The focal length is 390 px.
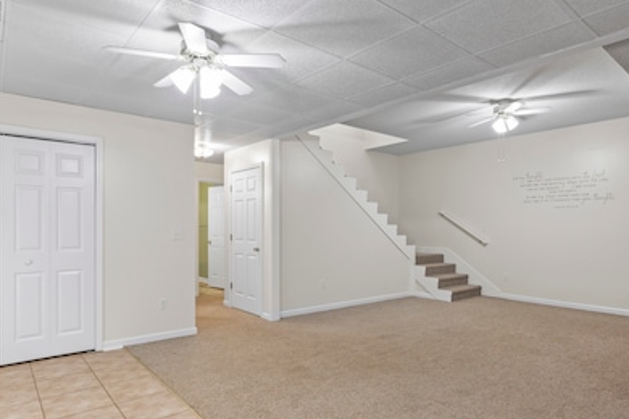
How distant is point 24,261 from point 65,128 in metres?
1.37

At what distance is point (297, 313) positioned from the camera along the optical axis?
5695 mm

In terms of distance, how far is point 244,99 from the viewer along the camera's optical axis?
383 cm

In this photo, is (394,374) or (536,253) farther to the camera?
(536,253)

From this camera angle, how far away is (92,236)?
4.07 m

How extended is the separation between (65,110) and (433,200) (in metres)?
6.23

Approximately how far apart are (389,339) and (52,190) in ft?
12.8

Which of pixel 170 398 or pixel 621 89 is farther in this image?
pixel 621 89

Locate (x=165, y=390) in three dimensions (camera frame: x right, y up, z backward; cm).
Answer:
(-119, -145, -305)

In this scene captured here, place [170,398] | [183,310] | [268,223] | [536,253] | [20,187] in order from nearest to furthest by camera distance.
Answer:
[170,398], [20,187], [183,310], [268,223], [536,253]

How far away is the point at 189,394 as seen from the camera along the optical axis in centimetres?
299

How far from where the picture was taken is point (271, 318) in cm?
535

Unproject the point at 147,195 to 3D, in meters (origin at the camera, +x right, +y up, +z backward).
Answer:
(-1.90, 0.15, -4.42)

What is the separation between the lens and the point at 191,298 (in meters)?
4.68

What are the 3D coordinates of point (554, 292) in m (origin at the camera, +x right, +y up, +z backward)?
(3.73, -1.32, -6.23)

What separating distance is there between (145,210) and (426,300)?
469cm

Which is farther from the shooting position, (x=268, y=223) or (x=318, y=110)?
(x=268, y=223)

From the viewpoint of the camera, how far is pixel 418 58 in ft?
9.72

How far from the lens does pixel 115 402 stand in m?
2.85

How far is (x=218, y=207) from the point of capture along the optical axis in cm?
788

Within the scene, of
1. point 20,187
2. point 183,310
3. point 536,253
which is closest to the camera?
point 20,187

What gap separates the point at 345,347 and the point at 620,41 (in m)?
3.44

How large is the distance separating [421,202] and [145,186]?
539cm
